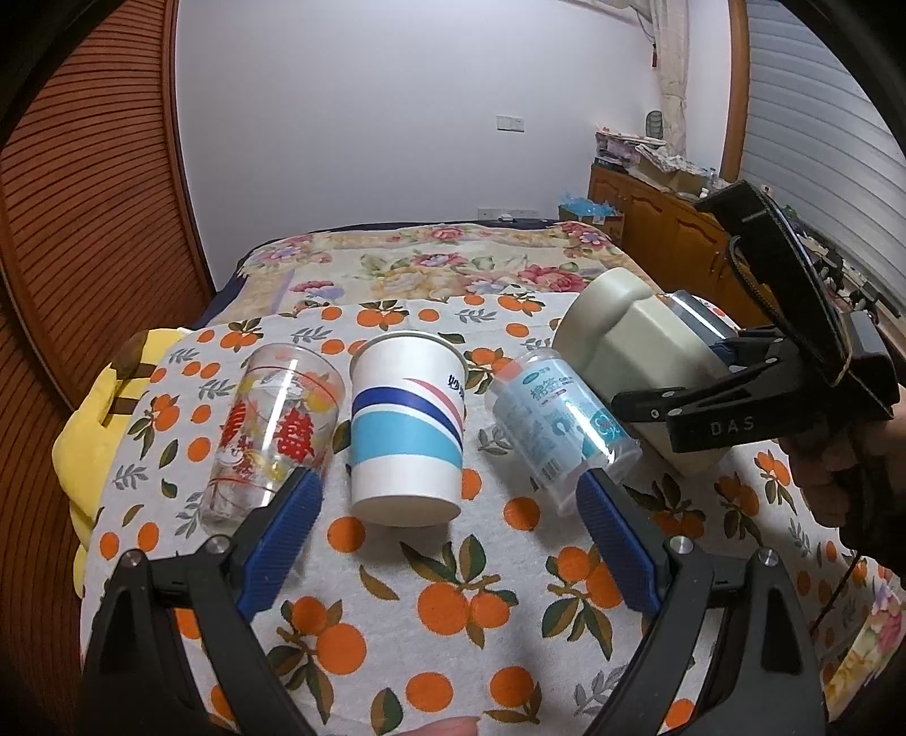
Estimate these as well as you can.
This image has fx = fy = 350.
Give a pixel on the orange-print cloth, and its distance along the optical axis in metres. <453, 600>, 0.143 m
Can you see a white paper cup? yes
